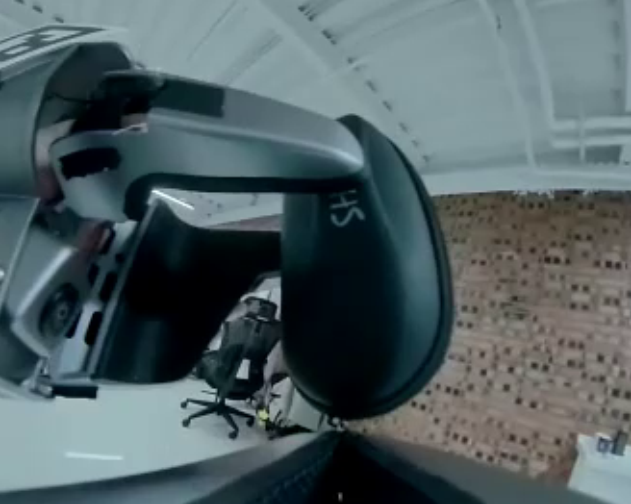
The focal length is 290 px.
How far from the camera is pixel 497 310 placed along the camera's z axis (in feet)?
5.772

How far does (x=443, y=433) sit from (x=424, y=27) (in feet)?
8.795

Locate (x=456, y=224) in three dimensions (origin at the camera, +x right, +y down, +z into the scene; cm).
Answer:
(116.5, -25.3, 225.9)

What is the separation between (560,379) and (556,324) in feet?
1.164

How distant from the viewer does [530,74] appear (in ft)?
4.766

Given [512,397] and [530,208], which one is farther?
[530,208]

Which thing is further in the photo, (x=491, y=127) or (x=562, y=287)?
(x=491, y=127)

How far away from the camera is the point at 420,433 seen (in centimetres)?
175.7

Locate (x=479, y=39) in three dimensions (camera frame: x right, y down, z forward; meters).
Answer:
(0.968, -1.346, 1.455)

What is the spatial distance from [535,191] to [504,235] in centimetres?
43.6

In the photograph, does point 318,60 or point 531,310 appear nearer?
point 531,310

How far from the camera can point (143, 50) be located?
7.682ft

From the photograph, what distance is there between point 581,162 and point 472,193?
900 millimetres

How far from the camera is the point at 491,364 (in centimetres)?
163.7

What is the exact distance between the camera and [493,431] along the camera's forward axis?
4.708 ft

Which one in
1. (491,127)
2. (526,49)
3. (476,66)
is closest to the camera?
(526,49)

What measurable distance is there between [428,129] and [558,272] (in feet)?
5.219

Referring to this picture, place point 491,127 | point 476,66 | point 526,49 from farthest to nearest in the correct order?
point 491,127
point 476,66
point 526,49

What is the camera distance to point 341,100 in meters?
2.438

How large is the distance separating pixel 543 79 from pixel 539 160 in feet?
2.704

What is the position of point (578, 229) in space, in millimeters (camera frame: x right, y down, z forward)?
(1771, -209, 1551)

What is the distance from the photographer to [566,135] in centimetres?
150.0

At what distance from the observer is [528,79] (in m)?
1.493
